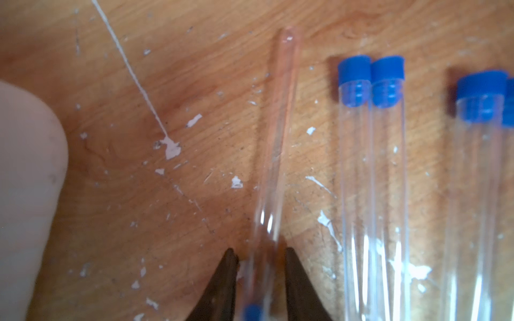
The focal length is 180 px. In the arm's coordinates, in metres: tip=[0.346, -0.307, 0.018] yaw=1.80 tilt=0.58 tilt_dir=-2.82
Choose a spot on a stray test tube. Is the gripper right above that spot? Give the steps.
Stray test tube: at (388, 74)
Spot straight below the gripper: (260, 255)
Offset right in the picture ≈ 0.066 m
Offset up in the picture ≈ 0.087 m
Picture right, in the arm's axes = (cos(yaw), sin(yaw)) = (cos(1.80), sin(1.80)) = (-0.227, 0.974)
Picture up, in the arm's axes = (-sin(yaw), cos(yaw)) = (-0.974, -0.227)
Move = offset right * picture right + offset up * picture up = 0.066 * (-0.227, 0.974) + 0.087 * (-0.974, -0.227) = (-0.100, 0.045) m
Goal = tip + move = (0.346, -0.307) + (-0.100, 0.045) = (0.246, -0.262) m
Distance to move = sqrt((-0.100)^2 + 0.045^2) = 0.110 m
Lined up (within 0.02 m)? 0.110 >= 0.02, so no
